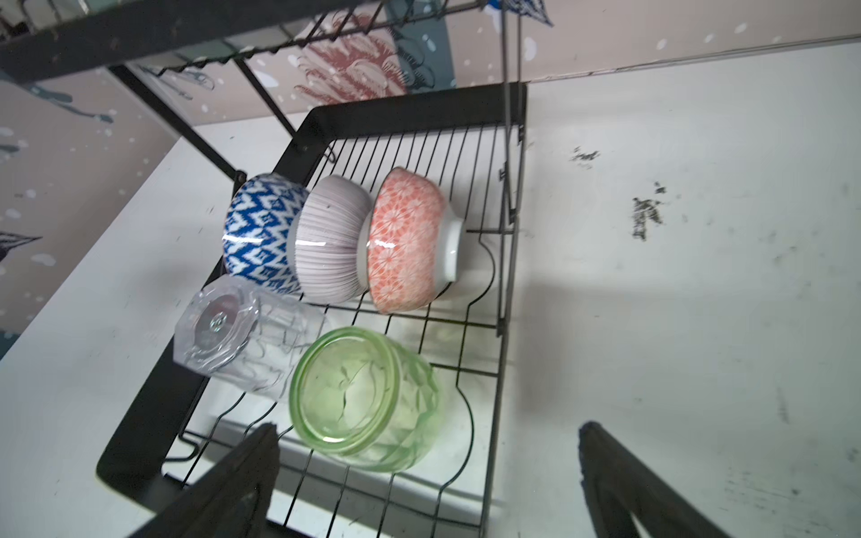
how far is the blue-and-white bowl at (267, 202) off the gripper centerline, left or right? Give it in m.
0.136 m left.

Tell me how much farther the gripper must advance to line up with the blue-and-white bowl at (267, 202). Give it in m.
0.194 m.

